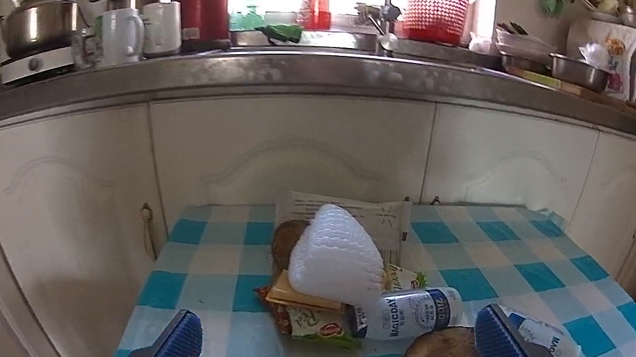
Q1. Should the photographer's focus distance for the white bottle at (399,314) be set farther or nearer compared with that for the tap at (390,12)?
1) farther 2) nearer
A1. 2

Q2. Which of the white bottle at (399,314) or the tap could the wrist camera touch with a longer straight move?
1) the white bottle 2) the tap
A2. 2

